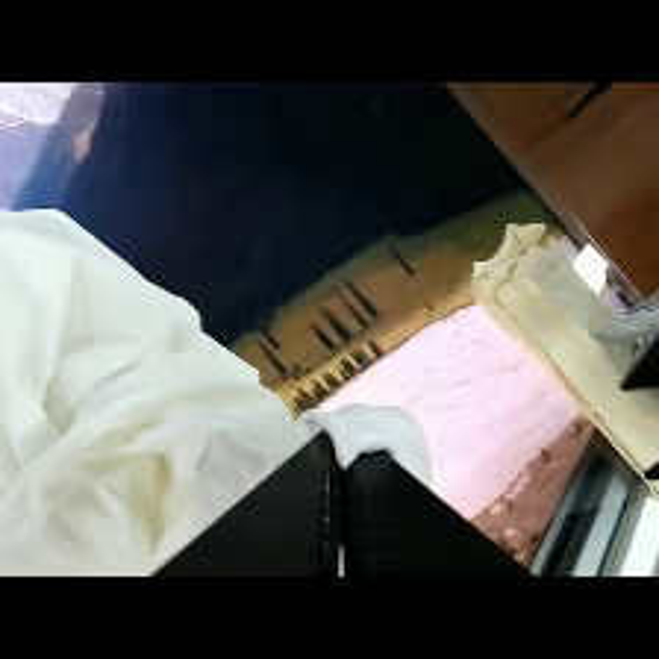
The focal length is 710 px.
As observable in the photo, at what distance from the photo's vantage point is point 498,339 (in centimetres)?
81.2

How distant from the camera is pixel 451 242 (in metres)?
0.845

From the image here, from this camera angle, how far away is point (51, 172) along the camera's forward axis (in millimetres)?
582

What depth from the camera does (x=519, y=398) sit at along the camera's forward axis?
78.6cm

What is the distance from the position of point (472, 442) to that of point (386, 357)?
0.125m

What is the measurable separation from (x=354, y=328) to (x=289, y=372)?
0.100 metres

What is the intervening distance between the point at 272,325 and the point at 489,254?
0.367m

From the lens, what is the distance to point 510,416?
76.5 centimetres

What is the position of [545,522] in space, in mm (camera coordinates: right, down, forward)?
(247, 189, 732)

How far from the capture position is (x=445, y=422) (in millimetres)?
705

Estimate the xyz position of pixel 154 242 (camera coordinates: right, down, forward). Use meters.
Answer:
(-0.130, -0.083, 0.602)

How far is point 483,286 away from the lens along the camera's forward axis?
83.4 cm

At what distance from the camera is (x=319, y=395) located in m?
0.625

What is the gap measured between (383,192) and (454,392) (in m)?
0.248

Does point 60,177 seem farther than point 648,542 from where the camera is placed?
No

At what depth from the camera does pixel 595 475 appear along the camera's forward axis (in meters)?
0.803

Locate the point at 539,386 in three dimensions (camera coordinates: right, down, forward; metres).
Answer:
(0.269, 0.054, 0.816)

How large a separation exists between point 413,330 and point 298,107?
0.935 feet

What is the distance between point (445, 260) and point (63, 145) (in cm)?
43.6
